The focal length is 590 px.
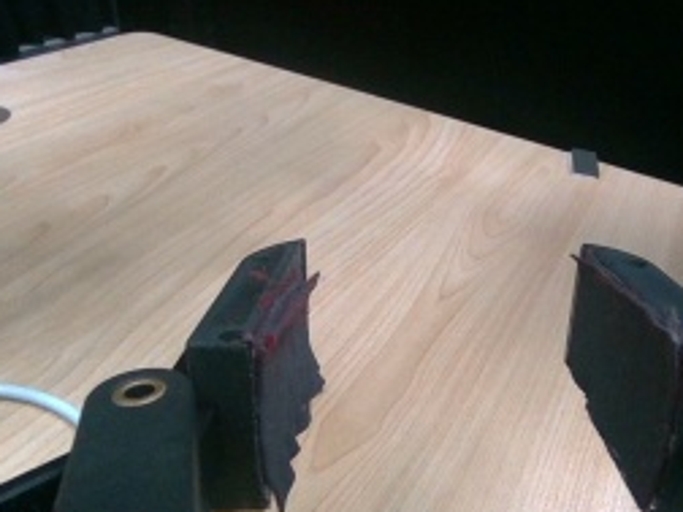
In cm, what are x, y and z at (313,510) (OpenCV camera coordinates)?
(-1.0, 9.4, 21.5)

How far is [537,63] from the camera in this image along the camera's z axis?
1223 millimetres

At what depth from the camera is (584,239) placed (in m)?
0.377

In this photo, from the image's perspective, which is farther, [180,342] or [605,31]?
[605,31]

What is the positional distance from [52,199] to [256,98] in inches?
8.53

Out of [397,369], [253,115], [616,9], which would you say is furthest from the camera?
[616,9]

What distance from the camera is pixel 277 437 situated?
0.274 feet

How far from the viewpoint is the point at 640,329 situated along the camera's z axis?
0.081 metres

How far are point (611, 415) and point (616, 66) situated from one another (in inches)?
48.24

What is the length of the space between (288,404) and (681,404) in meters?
0.054

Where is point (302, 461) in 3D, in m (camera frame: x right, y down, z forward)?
(-0.015, 0.081, 0.232)

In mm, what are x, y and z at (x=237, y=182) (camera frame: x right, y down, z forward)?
(-70, -50, 412)

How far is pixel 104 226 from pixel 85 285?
0.186ft

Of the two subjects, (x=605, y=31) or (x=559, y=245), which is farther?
(x=605, y=31)

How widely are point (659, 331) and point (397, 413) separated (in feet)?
0.615

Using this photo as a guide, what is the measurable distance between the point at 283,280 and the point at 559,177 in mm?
402

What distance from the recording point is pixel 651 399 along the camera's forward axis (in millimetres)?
78

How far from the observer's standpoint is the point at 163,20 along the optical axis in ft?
5.021

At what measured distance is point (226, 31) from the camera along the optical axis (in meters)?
1.604

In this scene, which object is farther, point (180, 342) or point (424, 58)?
point (424, 58)

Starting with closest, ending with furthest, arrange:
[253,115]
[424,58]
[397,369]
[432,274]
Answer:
[397,369] → [432,274] → [253,115] → [424,58]

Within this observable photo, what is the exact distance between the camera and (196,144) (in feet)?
1.489

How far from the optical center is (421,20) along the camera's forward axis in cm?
133.7
